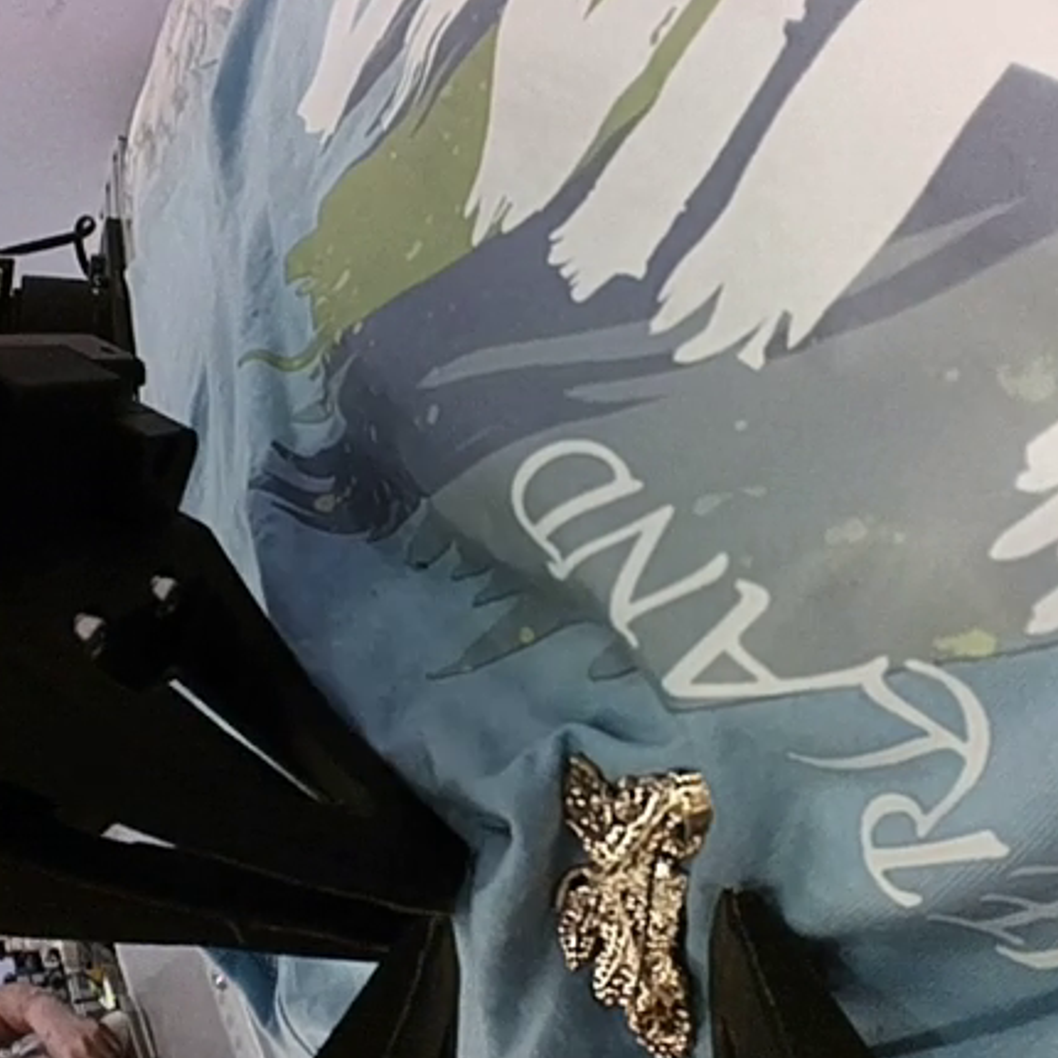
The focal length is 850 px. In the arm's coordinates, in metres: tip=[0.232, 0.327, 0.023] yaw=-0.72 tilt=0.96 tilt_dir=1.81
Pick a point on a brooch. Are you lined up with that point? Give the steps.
Brooch: pixel (638, 825)
Spot straight below the gripper: (625, 934)
Offset right in the image ≈ 0.000 m
Offset up in the image ≈ 0.014 m
Image right, in the arm's axes = (cos(yaw), sin(yaw)) = (cos(-0.72), sin(-0.72)) = (0.752, -0.659)
Image up, in the arm's axes = (-sin(yaw), cos(yaw)) = (0.659, 0.752)
Move = offset right * image right + offset up * image up = 0.000 * (0.752, -0.659) + 0.014 * (0.659, 0.752) = (0.009, 0.011) m
Target = tip + move = (0.232, 0.327) + (0.009, 0.011) = (0.241, 0.338) m
Length of the move = sqrt(0.009^2 + 0.011^2) = 0.014 m
Lined up (within 0.02 m)? 0.014 < 0.02, so yes
